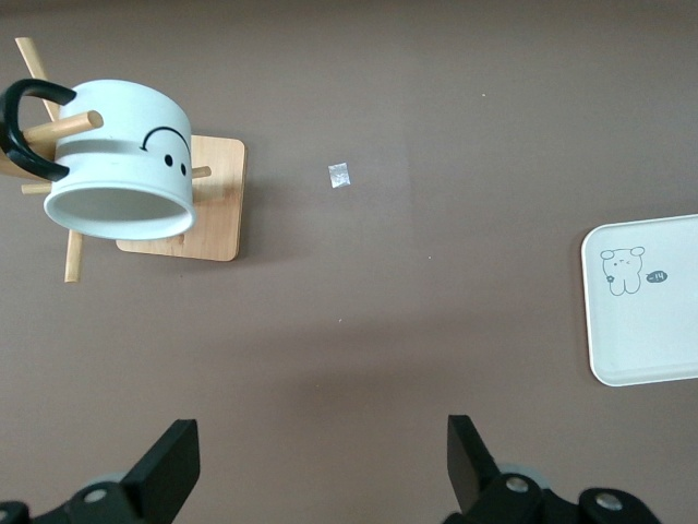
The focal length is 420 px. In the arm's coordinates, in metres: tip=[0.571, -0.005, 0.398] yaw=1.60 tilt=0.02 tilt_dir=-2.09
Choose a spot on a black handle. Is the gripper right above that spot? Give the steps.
Black handle: pixel (13, 142)
Where the gripper would land: (350, 289)
Error right in the image ~ -0.187 m
Error up in the image ~ 0.133 m
Image right, in the arm's axes = (cos(yaw), sin(yaw)) = (cos(1.60), sin(1.60)) = (-0.029, 1.000)
Image up, in the arm's axes = (-sin(yaw), cos(yaw)) = (-1.000, -0.029)
Move = error right * image right + error up * image up = -0.187 * (-0.029, 1.000) + 0.133 * (-1.000, -0.029) = (-0.128, -0.191) m
Target = tip + move = (0.571, -0.005) + (-0.128, -0.191) = (0.443, -0.196) m
Distance to move = sqrt((-0.128)**2 + (-0.191)**2) = 0.230 m
Lined up (within 0.02 m)? 0.230 >= 0.02, so no
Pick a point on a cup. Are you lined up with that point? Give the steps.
Cup: pixel (120, 175)
Where the gripper would land: (350, 289)
Error right in the image ~ -0.141 m
Error up in the image ~ 0.116 m
Image right, in the arm's axes = (cos(yaw), sin(yaw)) = (cos(1.60), sin(1.60)) = (-0.029, 1.000)
Image up, in the arm's axes = (-sin(yaw), cos(yaw)) = (-1.000, -0.029)
Move = error right * image right + error up * image up = -0.141 * (-0.029, 1.000) + 0.116 * (-1.000, -0.029) = (-0.112, -0.144) m
Target = tip + move = (0.571, -0.005) + (-0.112, -0.144) = (0.459, -0.149) m
Distance to move = sqrt((-0.112)**2 + (-0.144)**2) = 0.182 m
Lined up (within 0.02 m)? 0.182 >= 0.02, so no
